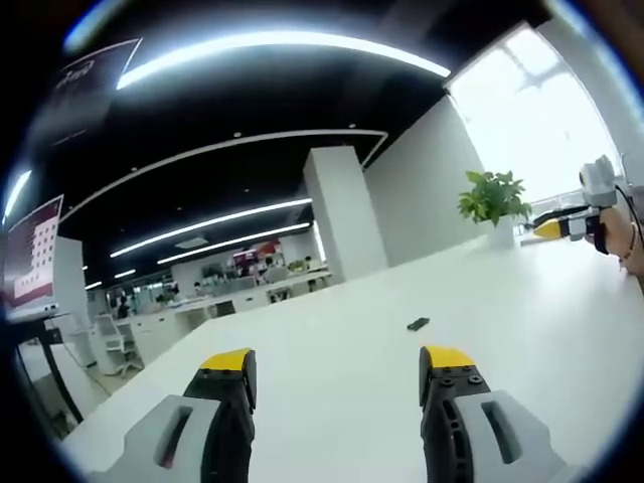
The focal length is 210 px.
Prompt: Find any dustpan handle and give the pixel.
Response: Dustpan handle not found

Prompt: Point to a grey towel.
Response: Not in frame

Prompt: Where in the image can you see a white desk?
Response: (332,372)

